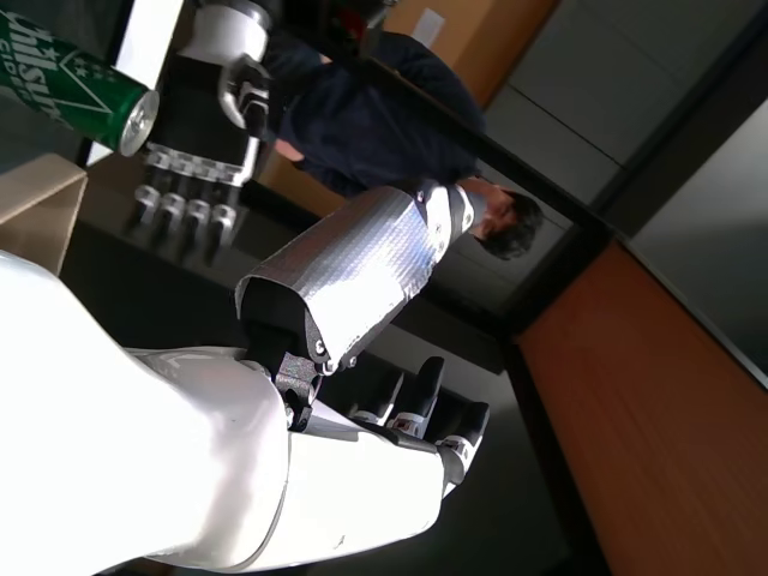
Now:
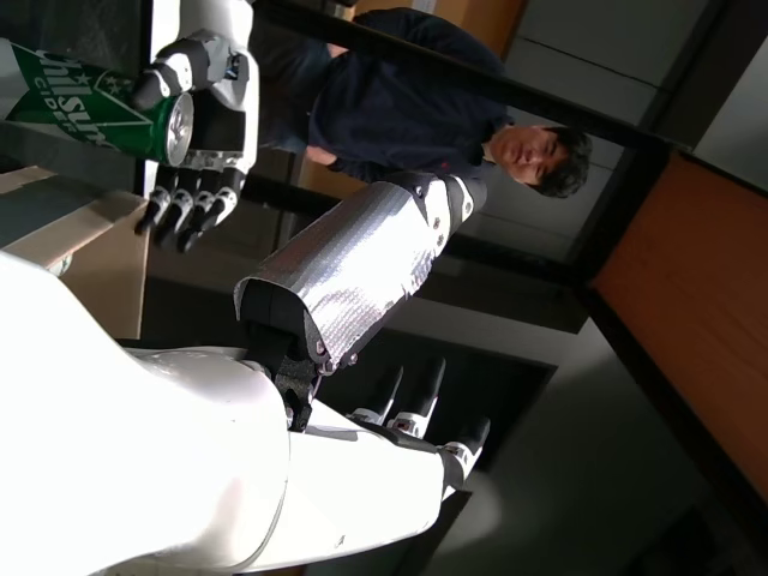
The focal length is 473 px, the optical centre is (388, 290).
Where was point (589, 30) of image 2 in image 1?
[573, 97]
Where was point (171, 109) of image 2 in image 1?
[134, 104]
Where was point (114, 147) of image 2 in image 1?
[67, 124]
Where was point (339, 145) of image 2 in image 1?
[308, 146]
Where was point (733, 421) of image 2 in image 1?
[605, 498]
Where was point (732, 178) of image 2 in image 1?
[653, 278]
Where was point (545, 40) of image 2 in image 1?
[531, 95]
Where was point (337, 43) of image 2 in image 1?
[329, 57]
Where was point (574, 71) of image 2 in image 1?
[551, 130]
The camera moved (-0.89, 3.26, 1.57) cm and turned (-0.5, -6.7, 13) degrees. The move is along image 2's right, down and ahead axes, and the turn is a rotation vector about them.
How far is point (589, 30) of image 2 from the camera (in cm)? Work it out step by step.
Same point in image 1: (573, 97)
Lens distortion: small
Without the rotation = (573, 97) rotated by (0.5, 6.7, -13) degrees = (588, 37)
Parallax in y = 37 - 30 = 7 px, too small to triangulate
Depth by eye ≈ 219.4 cm
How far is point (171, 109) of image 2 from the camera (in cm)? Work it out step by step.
Same point in image 1: (134, 104)
Lens distortion: small
Without the rotation = (134, 104) rotated by (0.5, 6.7, -13) degrees = (167, 163)
Parallax in y = 163 - 109 = 54 px
Pixels from centre = 163 - 290 = -127 px
Depth = (focal length · move down - pixels from centre · move ahead) / parallax = (473 · 3.26 - (-127) · 1.57) / 54 = (1541.98 - (-199.39)) / 54 = 1741.37 / 54 = 32.2 cm
